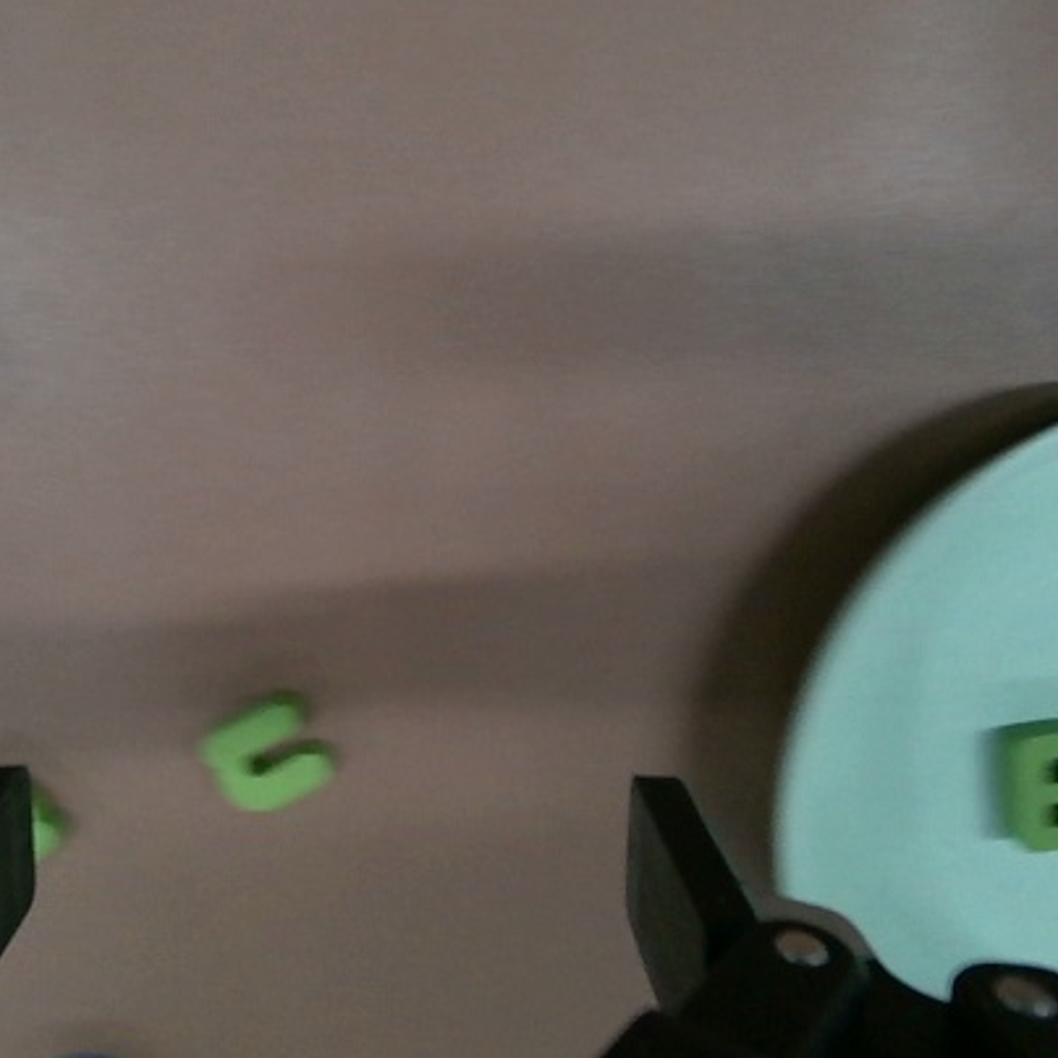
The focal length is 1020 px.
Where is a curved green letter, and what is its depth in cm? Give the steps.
Location: (265, 755)
Edges: (217, 787), (300, 738)
Size in the image = √((300 - 217)² + (787 - 738)²) = 96 px
Actual size ≈ 2.3 cm
Depth = focal length · actual size / size in the image = 1020 · 2.3 / 96 = 24.4 cm
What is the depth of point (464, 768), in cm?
25.2
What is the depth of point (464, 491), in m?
0.242
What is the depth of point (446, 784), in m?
0.253
